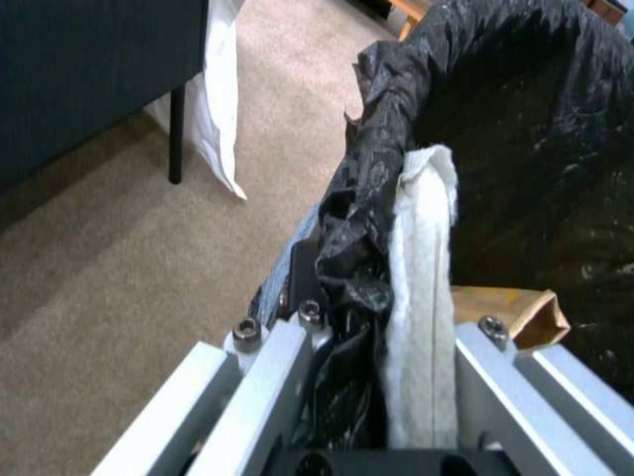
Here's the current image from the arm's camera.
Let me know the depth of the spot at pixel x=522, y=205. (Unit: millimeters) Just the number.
196

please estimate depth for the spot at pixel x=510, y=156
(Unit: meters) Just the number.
0.180

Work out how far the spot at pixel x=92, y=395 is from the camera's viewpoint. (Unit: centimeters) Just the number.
43.4

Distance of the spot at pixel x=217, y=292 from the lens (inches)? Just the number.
22.8

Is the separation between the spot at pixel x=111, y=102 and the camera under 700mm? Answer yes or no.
yes

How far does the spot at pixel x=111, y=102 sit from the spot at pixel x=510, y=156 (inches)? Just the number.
18.7

